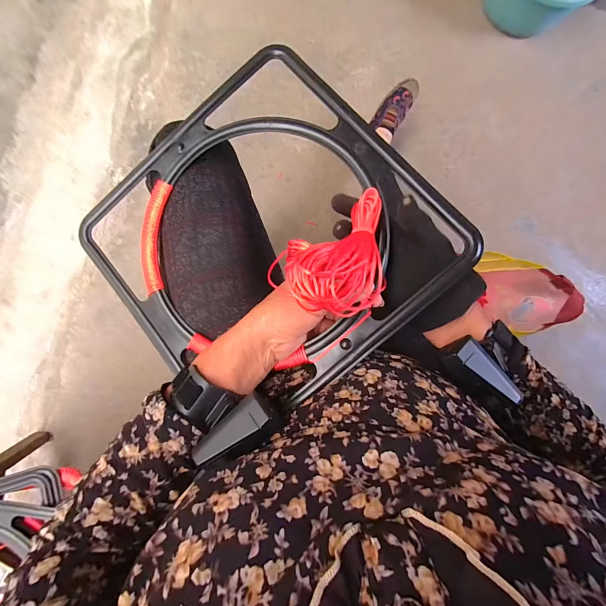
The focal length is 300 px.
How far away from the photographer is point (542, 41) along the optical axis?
100.2 centimetres

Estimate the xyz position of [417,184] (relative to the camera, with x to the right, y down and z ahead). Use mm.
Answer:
(113, -117, 292)

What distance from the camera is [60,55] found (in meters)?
0.937

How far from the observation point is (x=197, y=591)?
0.466ft

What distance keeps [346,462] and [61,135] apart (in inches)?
48.70

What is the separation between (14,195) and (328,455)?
1219 mm

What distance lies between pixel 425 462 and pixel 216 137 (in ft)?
1.184

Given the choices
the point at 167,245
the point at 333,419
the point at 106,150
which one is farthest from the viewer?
the point at 106,150

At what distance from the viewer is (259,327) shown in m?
0.259

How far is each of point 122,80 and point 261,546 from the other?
4.146ft

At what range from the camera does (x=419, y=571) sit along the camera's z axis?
0.131 m

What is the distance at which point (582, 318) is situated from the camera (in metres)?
0.818

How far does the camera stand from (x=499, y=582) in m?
0.116

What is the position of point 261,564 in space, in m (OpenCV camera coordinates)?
(-0.020, 0.128, 0.144)

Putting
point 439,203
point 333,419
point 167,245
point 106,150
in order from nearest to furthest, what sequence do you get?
point 333,419, point 439,203, point 167,245, point 106,150

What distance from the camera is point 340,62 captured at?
98.4cm

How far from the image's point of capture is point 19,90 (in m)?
0.932

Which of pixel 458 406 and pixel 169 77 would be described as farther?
pixel 169 77

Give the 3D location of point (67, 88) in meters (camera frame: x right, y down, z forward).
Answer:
(-0.742, -0.675, 0.930)

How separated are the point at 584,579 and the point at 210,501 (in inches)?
7.06

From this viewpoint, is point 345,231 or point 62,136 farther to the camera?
point 62,136

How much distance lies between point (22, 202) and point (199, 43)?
0.746 m

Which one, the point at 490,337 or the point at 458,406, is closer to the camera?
the point at 458,406
